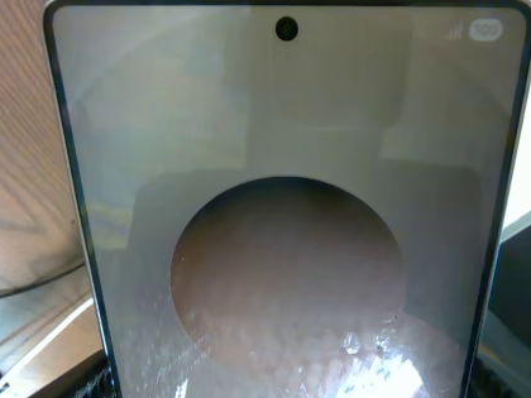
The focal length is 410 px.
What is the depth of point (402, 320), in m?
0.081
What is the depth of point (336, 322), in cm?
8.2
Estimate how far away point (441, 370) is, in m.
0.085
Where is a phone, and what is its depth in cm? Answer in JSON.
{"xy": [292, 132], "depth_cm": 6.9}
